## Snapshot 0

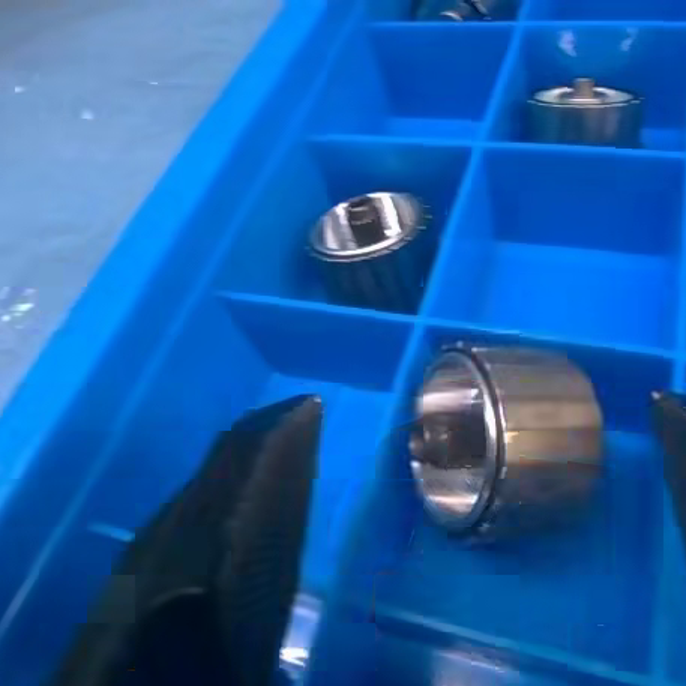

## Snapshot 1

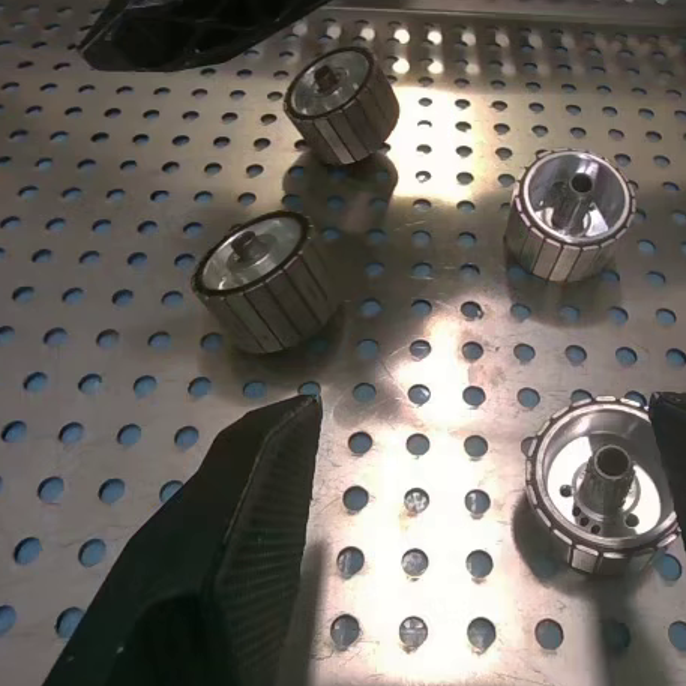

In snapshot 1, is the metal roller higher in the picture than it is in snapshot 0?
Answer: yes
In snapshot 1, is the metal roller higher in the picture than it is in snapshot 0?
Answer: yes
